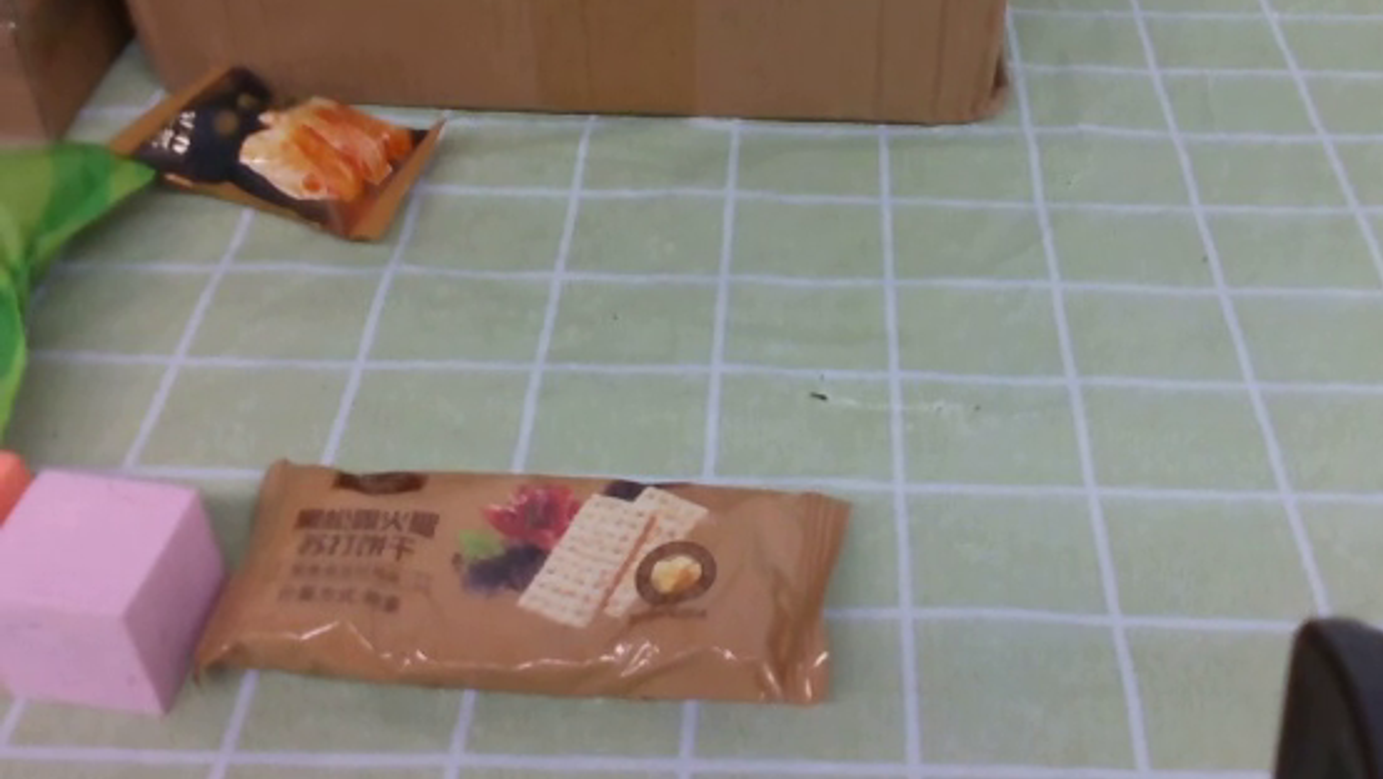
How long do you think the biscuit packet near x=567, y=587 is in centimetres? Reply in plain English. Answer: close to 12.7 centimetres
